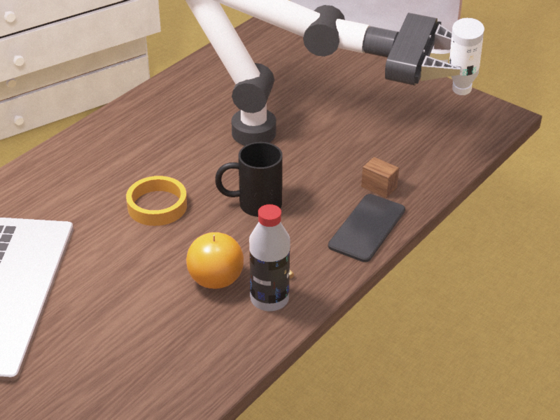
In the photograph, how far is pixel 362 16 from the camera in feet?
8.16

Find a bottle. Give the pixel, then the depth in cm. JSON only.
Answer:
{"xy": [466, 53], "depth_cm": 146.6}

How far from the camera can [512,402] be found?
83.99 inches

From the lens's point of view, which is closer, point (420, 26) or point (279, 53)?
point (420, 26)

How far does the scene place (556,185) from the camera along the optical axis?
270.8 centimetres

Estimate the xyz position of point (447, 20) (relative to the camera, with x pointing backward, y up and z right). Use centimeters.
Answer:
(-247.4, 47.6, 42.2)

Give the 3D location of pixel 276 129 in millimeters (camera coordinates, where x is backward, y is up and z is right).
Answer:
(-1673, 138, -7)

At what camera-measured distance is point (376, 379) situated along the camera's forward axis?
7.157ft

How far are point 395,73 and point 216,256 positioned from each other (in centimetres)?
40.3

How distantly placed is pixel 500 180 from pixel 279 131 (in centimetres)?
119.6

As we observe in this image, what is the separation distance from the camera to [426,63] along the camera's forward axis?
1502 millimetres

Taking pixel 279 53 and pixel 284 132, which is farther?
pixel 279 53

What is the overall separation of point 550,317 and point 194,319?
1.24m

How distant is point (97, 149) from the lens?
5.416ft

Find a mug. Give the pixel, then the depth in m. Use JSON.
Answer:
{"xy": [255, 179], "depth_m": 1.474}

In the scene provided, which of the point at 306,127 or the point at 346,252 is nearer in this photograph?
the point at 346,252

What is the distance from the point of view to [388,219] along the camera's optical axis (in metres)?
1.51

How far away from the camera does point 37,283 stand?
4.564ft

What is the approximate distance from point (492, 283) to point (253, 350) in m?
1.23
